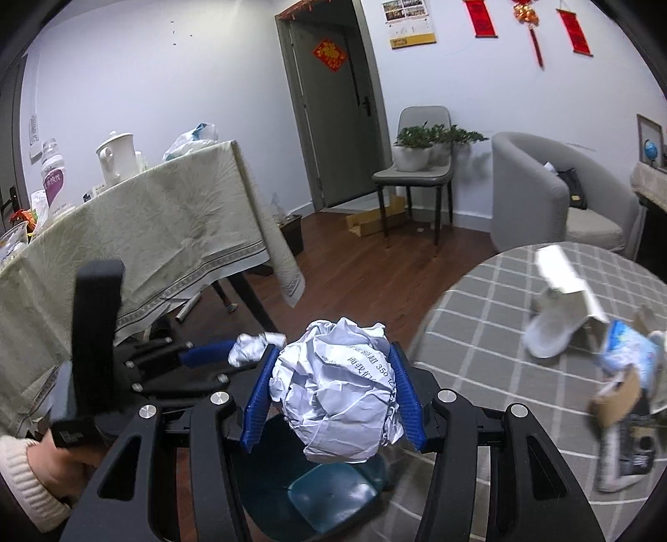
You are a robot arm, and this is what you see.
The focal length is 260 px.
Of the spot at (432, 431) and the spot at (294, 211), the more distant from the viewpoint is the spot at (294, 211).
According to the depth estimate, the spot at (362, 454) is nine centimetres from the camera.
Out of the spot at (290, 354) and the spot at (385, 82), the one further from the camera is the spot at (385, 82).
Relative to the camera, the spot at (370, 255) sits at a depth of one hundred forty-five centimetres.
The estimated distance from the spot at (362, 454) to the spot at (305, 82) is two hundred fifty-eight centimetres.
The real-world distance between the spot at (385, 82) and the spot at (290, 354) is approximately one hundred eighty-nine centimetres.
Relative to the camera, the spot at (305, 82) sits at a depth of one hundred eighty-two centimetres.
